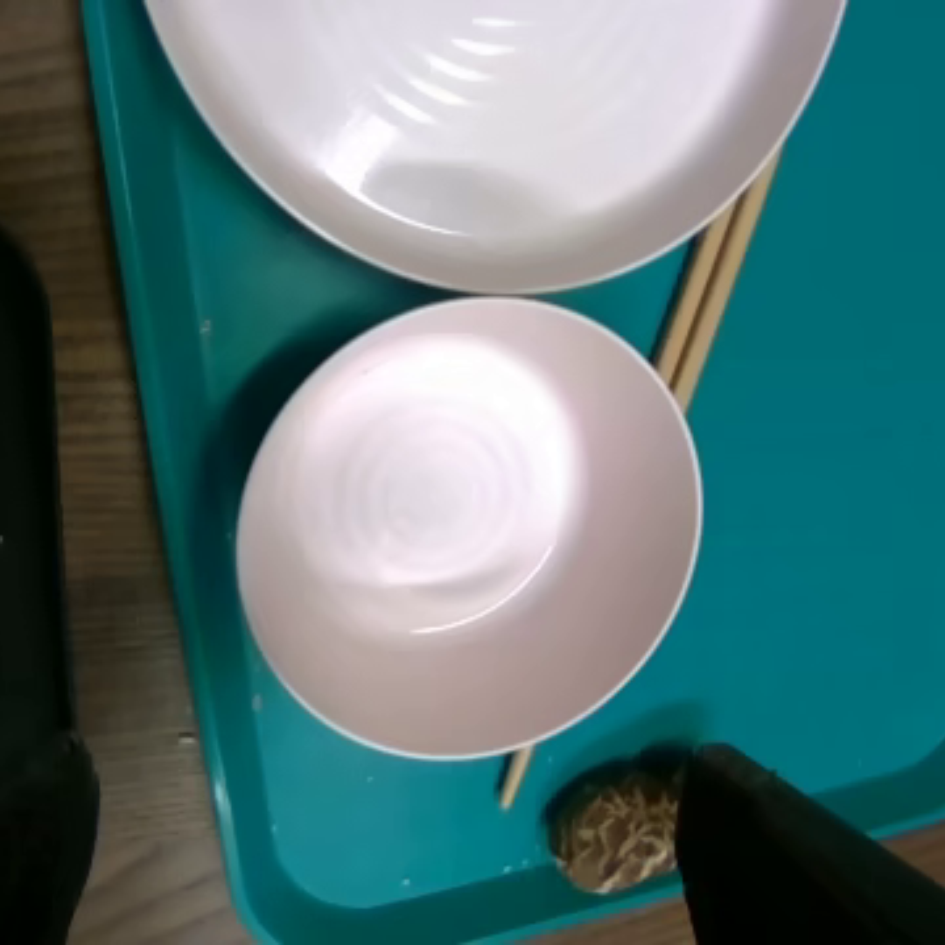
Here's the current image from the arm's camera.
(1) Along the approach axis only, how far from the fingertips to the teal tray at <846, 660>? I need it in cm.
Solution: 17.8cm
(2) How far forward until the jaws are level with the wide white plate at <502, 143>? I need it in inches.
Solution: 6.9in
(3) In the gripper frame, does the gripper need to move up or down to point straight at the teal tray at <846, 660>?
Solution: down
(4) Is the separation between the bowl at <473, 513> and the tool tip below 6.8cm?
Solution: no
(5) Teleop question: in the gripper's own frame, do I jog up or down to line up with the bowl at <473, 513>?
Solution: down
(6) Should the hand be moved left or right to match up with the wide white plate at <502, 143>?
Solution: right
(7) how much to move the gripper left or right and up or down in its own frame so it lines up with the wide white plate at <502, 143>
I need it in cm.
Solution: right by 3.0cm / up by 5.2cm
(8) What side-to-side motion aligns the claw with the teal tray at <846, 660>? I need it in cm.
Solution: right by 16.7cm
